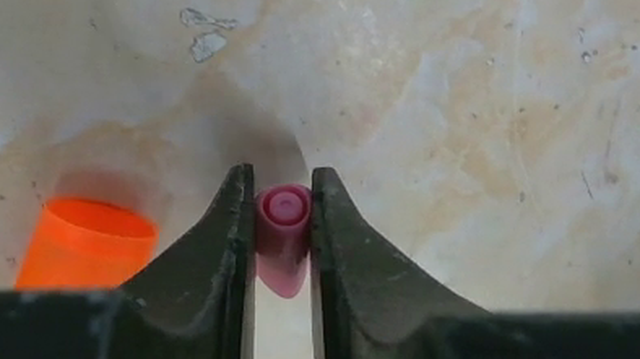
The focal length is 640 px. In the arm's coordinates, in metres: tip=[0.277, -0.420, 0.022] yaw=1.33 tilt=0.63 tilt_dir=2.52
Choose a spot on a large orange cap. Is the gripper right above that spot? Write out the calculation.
Large orange cap: at (90, 244)
Spot straight below the gripper: (288, 184)
Error right in the image ≈ -0.046 m
Error up in the image ≈ -0.006 m
Image right, in the arm's axes = (cos(yaw), sin(yaw)) = (cos(1.33), sin(1.33)) = (0.238, 0.971)
Image up, in the arm's axes = (-sin(yaw), cos(yaw)) = (-0.971, 0.238)
Move = error right · image right + error up · image up = -0.046 · (0.238, 0.971) + (-0.006) · (-0.971, 0.238) = (-0.005, -0.046) m
Goal = tip + move = (0.277, -0.420) + (-0.005, -0.046) = (0.272, -0.466) m
Length of the move = √((-0.005)² + (-0.046)²) = 0.046 m
Lined up (within 0.02 m)? 0.046 ≥ 0.02, so no
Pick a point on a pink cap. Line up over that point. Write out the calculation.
Pink cap: at (285, 207)
Spot straight below the gripper: (288, 184)
Error right in the image ≈ -0.005 m
Error up in the image ≈ 0.002 m
Image right, in the arm's axes = (cos(yaw), sin(yaw)) = (cos(1.33), sin(1.33)) = (0.238, 0.971)
Image up, in the arm's axes = (-sin(yaw), cos(yaw)) = (-0.971, 0.238)
Move = error right · image right + error up · image up = -0.005 · (0.238, 0.971) + 0.002 · (-0.971, 0.238) = (-0.003, -0.004) m
Goal = tip + move = (0.277, -0.420) + (-0.003, -0.004) = (0.274, -0.424) m
Length of the move = √((-0.003)² + (-0.004)²) = 0.005 m
Lined up before moving (within 0.02 m)? 0.005 < 0.02, so yes
